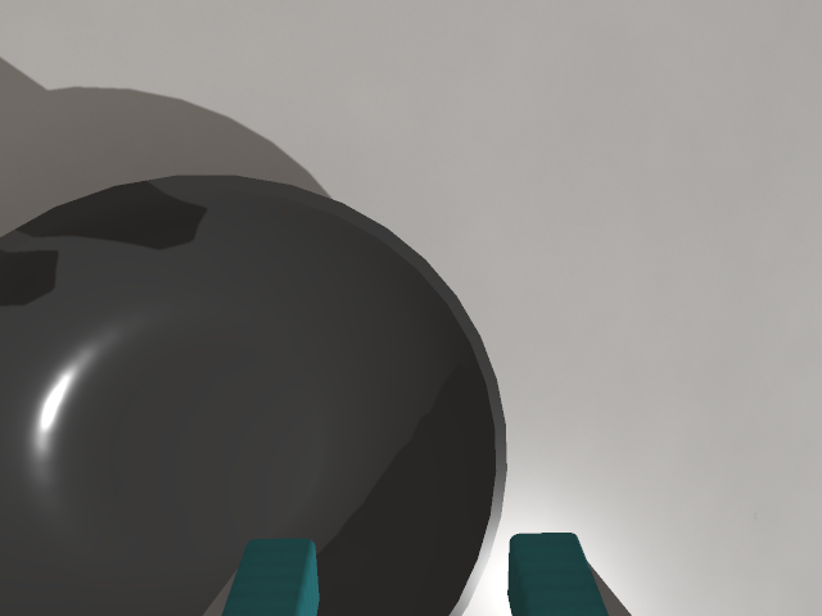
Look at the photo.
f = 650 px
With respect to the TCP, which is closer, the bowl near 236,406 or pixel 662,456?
the bowl
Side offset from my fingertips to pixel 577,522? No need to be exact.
right: 54 mm
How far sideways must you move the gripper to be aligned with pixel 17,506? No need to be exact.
left: 88 mm
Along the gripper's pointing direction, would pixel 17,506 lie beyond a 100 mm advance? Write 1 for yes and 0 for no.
0
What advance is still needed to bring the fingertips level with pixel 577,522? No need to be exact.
around 97 mm
